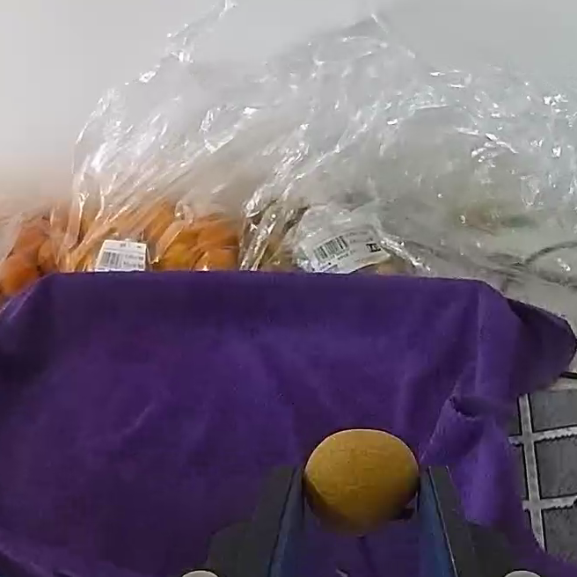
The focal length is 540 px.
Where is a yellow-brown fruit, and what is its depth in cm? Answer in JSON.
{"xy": [361, 480], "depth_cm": 11.7}
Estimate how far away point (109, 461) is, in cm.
27.8
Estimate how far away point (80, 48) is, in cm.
37.4
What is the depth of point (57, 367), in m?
0.339
